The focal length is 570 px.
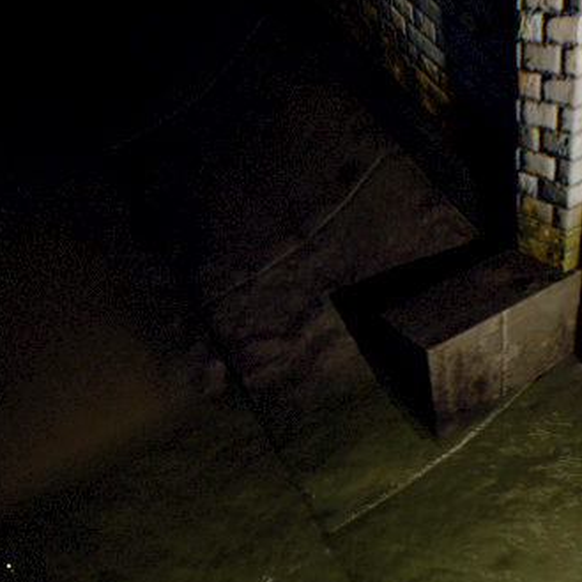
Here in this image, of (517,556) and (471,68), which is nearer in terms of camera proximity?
(517,556)

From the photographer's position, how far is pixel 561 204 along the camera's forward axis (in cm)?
228

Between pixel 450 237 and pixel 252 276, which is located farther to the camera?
pixel 252 276

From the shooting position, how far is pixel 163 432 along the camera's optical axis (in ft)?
9.37

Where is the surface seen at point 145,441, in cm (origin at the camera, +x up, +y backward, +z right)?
(-80, -283, -76)

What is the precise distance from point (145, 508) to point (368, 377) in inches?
50.9

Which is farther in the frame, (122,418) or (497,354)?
(122,418)

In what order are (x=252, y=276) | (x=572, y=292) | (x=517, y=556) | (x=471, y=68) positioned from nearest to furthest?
(x=517, y=556) < (x=572, y=292) < (x=471, y=68) < (x=252, y=276)

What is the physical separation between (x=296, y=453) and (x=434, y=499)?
2.17 ft

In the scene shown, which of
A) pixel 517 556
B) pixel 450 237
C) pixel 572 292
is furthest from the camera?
pixel 450 237

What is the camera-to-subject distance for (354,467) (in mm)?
2622

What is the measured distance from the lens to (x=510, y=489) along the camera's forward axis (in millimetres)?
2370

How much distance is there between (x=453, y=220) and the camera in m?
3.04

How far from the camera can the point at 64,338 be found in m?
3.18

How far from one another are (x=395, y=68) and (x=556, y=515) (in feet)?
7.72

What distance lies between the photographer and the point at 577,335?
2552mm

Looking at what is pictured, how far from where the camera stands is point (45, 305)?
10.9 ft

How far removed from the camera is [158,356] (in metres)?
3.11

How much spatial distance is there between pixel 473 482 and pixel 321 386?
0.84m

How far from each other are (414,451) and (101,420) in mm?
1623

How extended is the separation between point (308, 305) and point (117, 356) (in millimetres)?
1110

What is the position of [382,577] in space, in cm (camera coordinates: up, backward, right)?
(-119, -223, 38)

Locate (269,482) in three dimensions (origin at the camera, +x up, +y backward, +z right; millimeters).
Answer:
(-960, -2705, -109)
